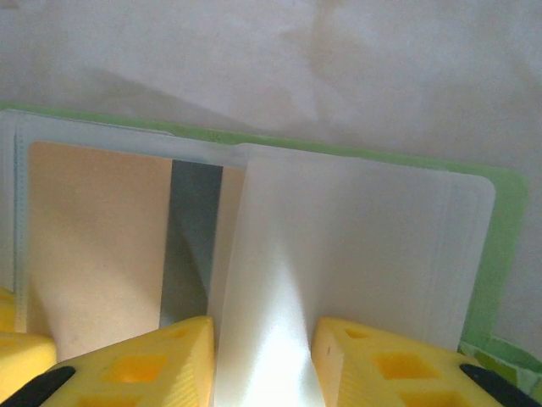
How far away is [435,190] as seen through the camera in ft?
0.256

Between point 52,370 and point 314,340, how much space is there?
0.058m

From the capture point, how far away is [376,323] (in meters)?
0.084

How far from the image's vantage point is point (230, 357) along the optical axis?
0.299ft

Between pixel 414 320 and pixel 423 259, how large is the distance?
0.016 meters

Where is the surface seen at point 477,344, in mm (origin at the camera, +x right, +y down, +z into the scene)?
(51, 34, 82)

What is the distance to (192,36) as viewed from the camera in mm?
91

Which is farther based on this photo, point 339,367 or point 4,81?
point 4,81

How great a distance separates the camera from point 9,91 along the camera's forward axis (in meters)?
0.108

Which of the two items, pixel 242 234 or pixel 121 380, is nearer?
pixel 121 380

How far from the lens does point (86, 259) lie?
0.315ft

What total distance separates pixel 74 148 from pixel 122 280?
40mm

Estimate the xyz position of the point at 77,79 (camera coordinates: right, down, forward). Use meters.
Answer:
(-0.060, -0.039, 0.102)

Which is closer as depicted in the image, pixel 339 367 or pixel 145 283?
pixel 339 367

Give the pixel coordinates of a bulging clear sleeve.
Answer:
(339, 246)

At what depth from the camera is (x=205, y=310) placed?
92mm

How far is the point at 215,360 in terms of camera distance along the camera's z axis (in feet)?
0.304
